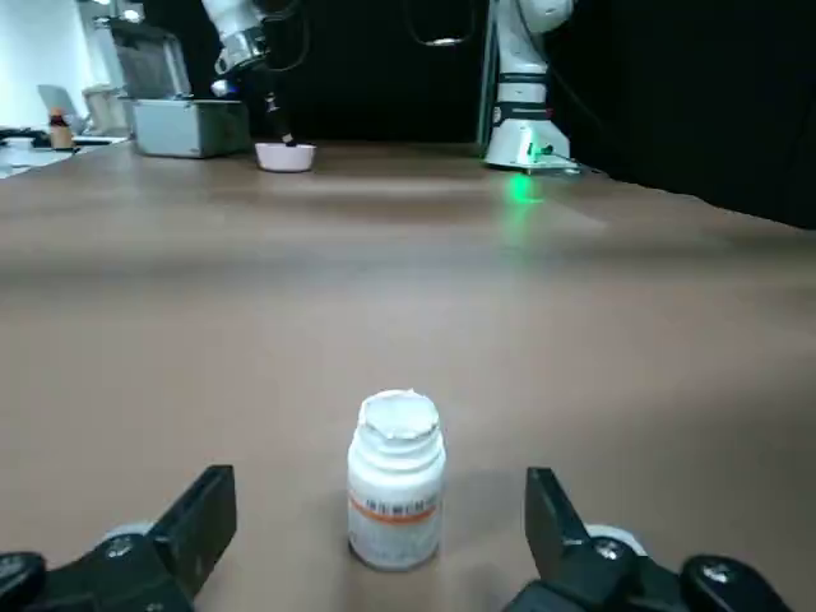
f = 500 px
the brown tabletop at (167,346) camera distance: 31.2 centimetres
the small white bottle at (397,499) breadth: 3.2 centimetres
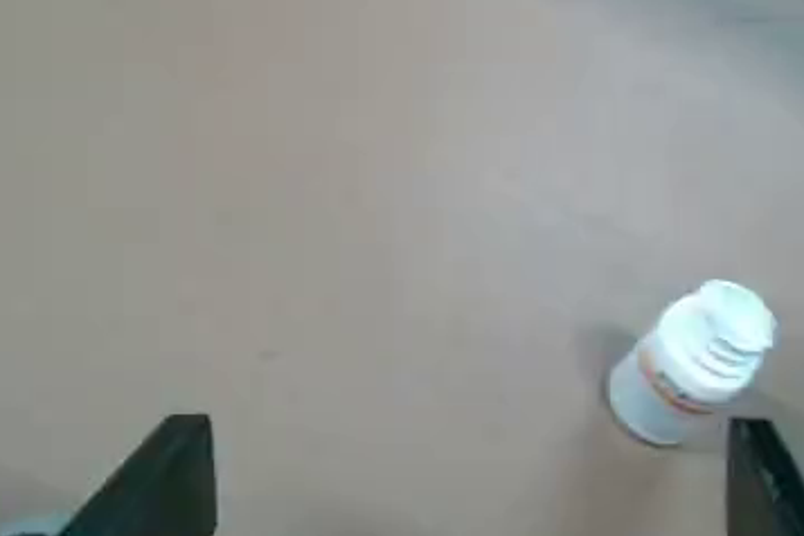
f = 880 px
the vitamin box at (694,363) camera distance: 26.9 centimetres
the vitamin box at (694,363) breadth: 3.2 centimetres
